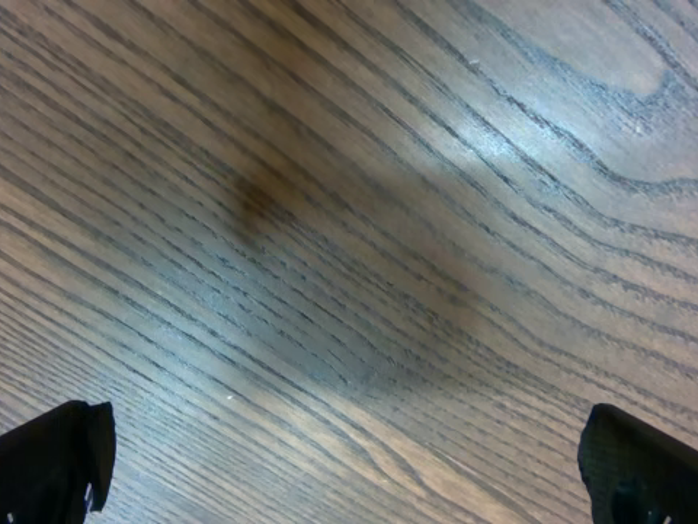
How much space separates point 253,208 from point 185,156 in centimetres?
2.3

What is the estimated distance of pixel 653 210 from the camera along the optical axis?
0.418ft

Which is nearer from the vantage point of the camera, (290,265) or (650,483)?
(650,483)

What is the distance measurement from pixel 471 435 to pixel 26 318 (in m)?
0.15

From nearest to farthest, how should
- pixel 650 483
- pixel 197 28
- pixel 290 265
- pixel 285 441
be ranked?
1. pixel 650 483
2. pixel 197 28
3. pixel 290 265
4. pixel 285 441

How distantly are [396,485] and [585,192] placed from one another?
0.11 m

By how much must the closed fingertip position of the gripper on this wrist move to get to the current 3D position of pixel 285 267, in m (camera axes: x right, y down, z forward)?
(-0.013, -0.033, 0.041)

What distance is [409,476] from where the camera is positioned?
161 mm

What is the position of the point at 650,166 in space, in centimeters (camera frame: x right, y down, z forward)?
(7.7, -2.4, 12.4)

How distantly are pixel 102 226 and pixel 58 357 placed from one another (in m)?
0.05

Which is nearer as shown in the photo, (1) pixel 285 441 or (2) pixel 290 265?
(2) pixel 290 265

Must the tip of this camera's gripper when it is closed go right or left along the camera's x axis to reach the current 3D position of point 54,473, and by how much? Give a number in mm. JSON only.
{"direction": "left", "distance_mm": 45}

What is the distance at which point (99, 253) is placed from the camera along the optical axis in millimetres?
135

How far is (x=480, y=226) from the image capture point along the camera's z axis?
13.0 cm

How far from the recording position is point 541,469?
15.8 centimetres

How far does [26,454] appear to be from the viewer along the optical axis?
0.233 ft

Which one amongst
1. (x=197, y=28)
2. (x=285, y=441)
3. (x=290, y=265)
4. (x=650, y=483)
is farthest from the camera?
(x=285, y=441)

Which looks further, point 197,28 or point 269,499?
point 269,499

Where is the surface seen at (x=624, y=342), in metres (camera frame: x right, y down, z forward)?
(0.081, 0.024, 0.141)

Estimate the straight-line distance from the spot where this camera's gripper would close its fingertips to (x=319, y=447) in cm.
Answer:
6.9

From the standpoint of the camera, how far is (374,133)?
0.12 metres

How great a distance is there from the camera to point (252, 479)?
6.43 inches

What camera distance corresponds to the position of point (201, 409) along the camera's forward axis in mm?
153

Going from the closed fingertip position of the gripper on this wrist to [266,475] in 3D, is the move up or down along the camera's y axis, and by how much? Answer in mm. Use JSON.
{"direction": "down", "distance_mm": 40}

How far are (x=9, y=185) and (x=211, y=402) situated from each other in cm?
8.8

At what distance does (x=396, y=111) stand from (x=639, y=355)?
4.00 inches

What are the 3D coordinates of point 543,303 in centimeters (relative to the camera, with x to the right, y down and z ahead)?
(5.5, 1.2, 13.8)
